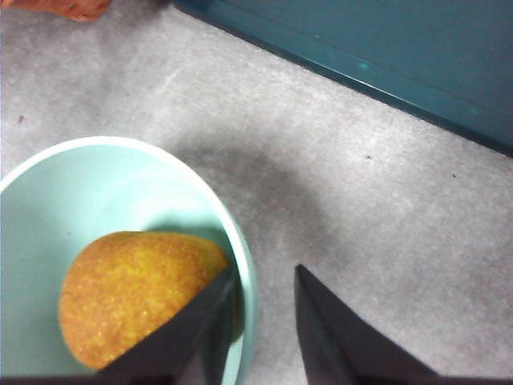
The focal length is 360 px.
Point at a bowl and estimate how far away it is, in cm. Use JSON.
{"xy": [86, 188], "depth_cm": 15.3}
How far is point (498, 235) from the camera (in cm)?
14.1
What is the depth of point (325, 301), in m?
0.09
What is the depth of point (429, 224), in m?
0.15
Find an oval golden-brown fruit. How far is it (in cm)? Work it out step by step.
Position in the image: (132, 278)
Edges: (62, 332), (191, 235)
Apparent size = sqrt((191 - 62)**2 + (332 - 235)**2) = 161 px
True size ~ 5.9 cm
Depth = focal length * true size / apparent size = 360 * 5.9 / 161 = 13.2 cm
